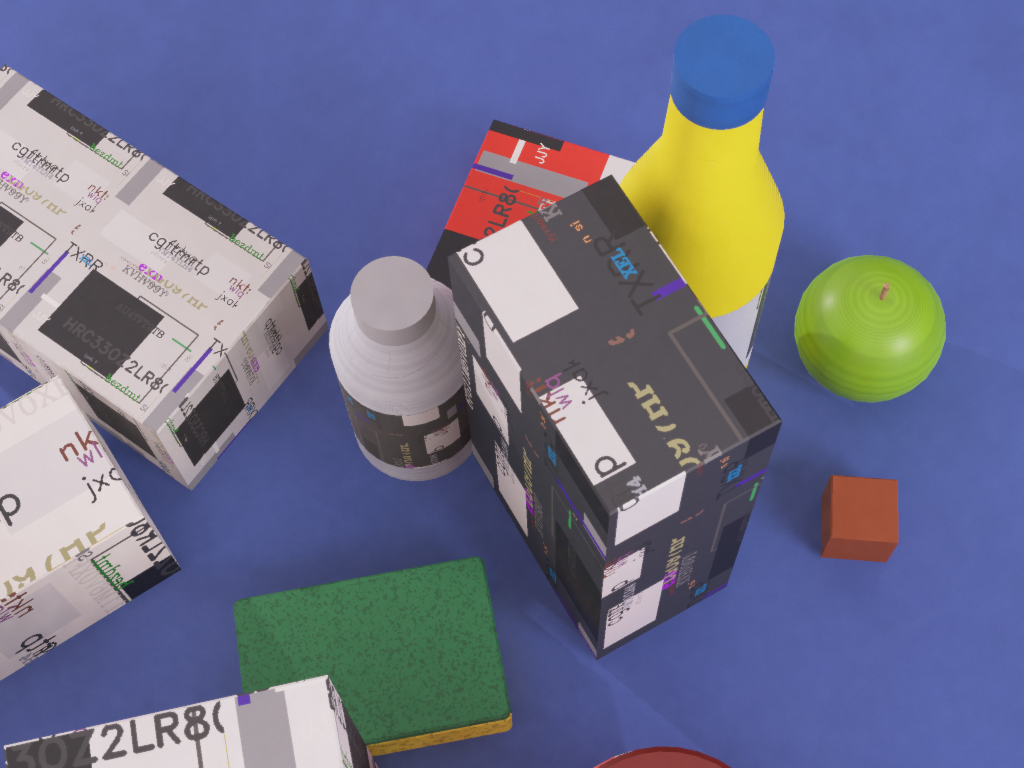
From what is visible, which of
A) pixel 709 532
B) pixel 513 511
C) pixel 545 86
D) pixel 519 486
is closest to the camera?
pixel 709 532

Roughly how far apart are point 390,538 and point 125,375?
0.415ft

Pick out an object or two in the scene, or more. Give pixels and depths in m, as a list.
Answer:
- bottle [402, 370]: 0.582 m
- sponge [387, 651]: 0.607 m

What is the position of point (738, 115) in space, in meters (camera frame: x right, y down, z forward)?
(0.068, -0.080, 0.475)

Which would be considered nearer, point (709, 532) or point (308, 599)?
point (709, 532)

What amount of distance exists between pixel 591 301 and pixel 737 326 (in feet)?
0.325

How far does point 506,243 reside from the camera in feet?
1.674

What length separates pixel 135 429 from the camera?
0.630m

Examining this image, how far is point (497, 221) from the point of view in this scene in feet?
2.241

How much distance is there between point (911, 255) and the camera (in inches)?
27.68

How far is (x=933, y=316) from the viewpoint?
2.089 feet

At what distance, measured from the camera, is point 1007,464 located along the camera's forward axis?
662 millimetres

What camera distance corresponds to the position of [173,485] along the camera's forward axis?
26.28 inches

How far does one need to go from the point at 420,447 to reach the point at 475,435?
0.075ft

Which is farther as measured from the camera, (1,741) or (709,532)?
(1,741)

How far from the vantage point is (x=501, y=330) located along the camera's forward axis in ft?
1.633

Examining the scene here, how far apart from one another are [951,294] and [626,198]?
0.780 ft

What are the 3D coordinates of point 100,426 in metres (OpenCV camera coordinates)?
(-0.176, 0.018, 0.679)
